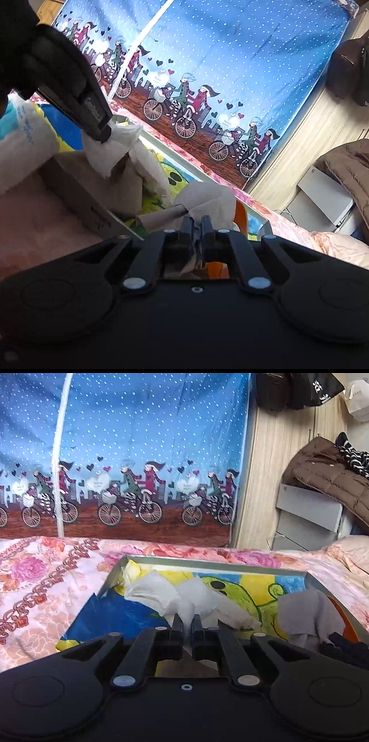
(1) What is the distance between the camera and the spot at (200,154)?
[a] 99.4cm
[b] 292.5cm
[c] 170.6cm
Solution: a
(2) Can you tell me which is farther away, the spot at (155,40) or the spot at (259,321)?
[a] the spot at (259,321)
[b] the spot at (155,40)
Solution: b
(3) I'm trying to tell which is farther from the camera, the grey-beige cloth at pixel (209,198) or the spot at (309,189).
[a] the spot at (309,189)
[b] the grey-beige cloth at pixel (209,198)
Solution: a
(4) What's the range from the camera to the spot at (156,83)?
[a] 87.8cm
[b] 145.9cm
Solution: a
(5) Does the camera see the spot at (211,199) at a greater distance than the spot at (197,75)?
[a] No
[b] Yes
Solution: a
(6) Please estimate how far the grey-beige cloth at pixel (209,198) lies from the spot at (156,83).
[a] 385.5cm
[b] 86.1cm
[c] 182.1cm
[d] 40.7cm
Solution: b
(7) Q: distance between the spot at (211,199) and the spot at (200,154)?
[a] 84.4cm
[b] 43.3cm
Solution: a
